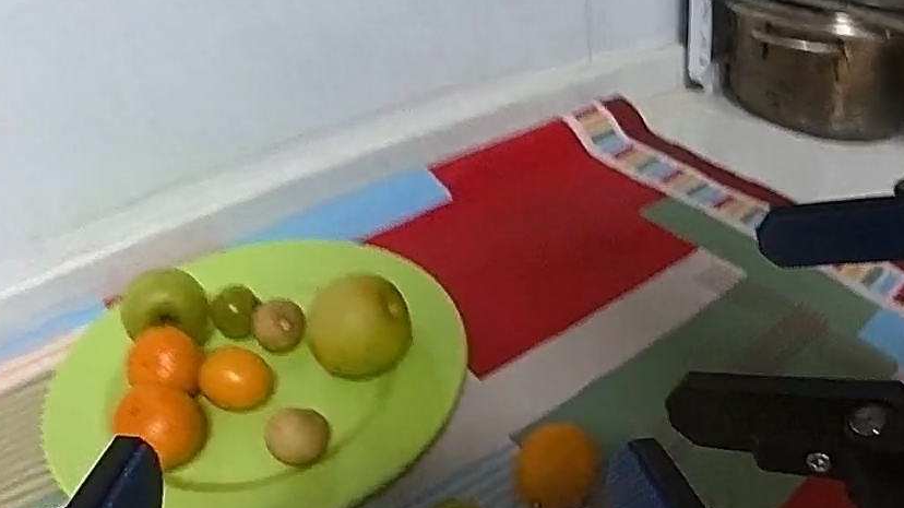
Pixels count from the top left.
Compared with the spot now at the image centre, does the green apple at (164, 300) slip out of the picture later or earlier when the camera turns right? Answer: Earlier
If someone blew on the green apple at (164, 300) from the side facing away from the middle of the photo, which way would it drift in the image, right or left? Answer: Right
